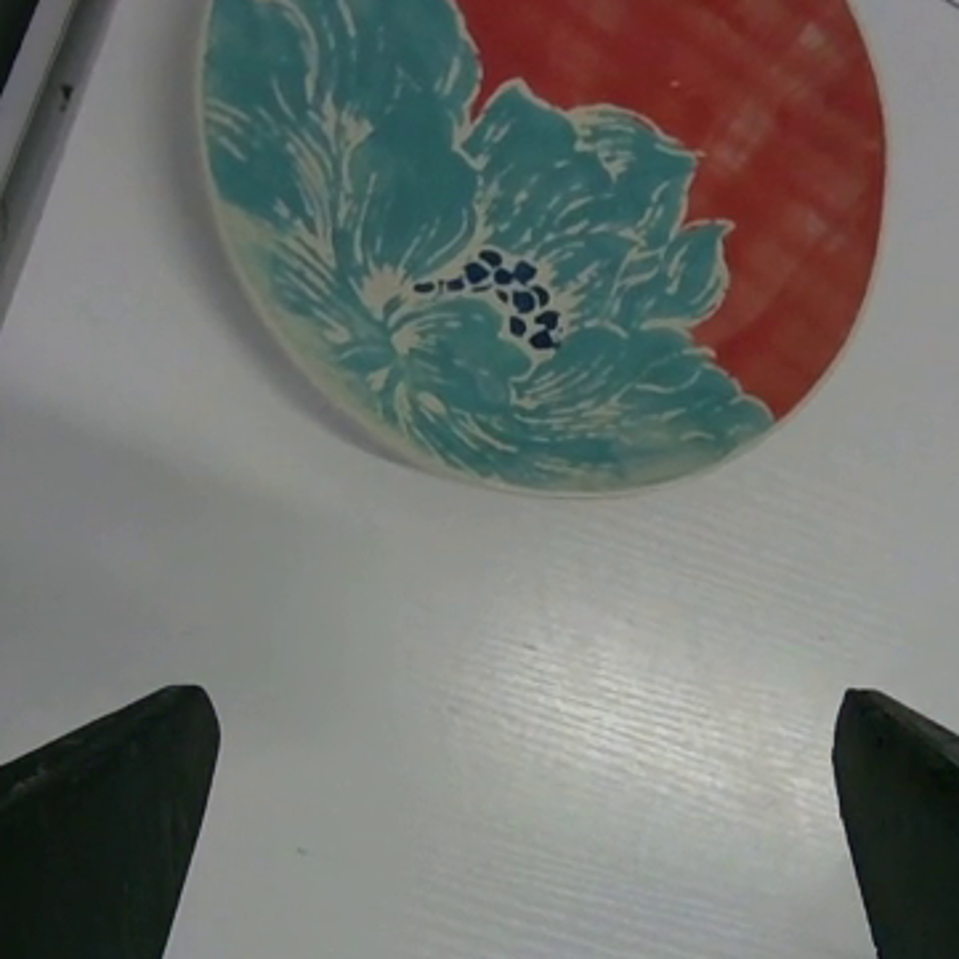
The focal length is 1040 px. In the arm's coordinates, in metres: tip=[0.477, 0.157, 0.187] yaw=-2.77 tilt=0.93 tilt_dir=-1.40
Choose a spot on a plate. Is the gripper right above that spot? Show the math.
Plate: pixel (548, 197)
Spot straight below the gripper: (389, 660)
Gap right in the picture: about 0.048 m
Gap up in the picture: about 0.145 m
Picture right, in the arm's axes = (cos(yaw), sin(yaw)) = (cos(-2.77), sin(-2.77)) = (-0.932, -0.363)
Picture up, in the arm's axes = (-sin(yaw), cos(yaw)) = (0.363, -0.932)
Move = gap right * picture right + gap up * picture up = 0.048 * (-0.932, -0.363) + 0.145 * (0.363, -0.932) = (0.008, -0.153) m
New position = tip + move = (0.477, 0.157) + (0.008, -0.153) = (0.485, 0.004) m
Length of the move = sqrt(0.008^2 + (-0.153)^2) = 0.153 m
Lined up (within 0.02 m)? 0.153 >= 0.02, so no
